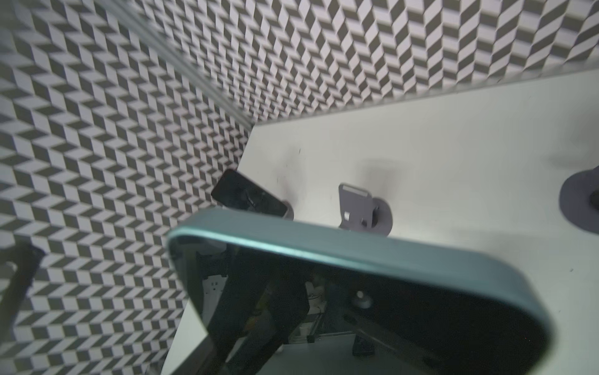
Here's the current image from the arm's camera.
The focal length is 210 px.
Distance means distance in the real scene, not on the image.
straight-line distance pixel x=446, y=29 to pixel x=127, y=331 = 907 millimetres
Euclidean pixel x=99, y=313–pixel x=525, y=261 = 823 millimetres
nearer to lens (pixel x=127, y=331 / pixel x=446, y=29) = pixel x=446, y=29
depth at pixel x=525, y=261 = 272 millimetres
deeper of pixel x=99, y=313 and pixel x=208, y=120 = pixel x=208, y=120
pixel x=208, y=120 / pixel x=311, y=112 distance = 337 millimetres
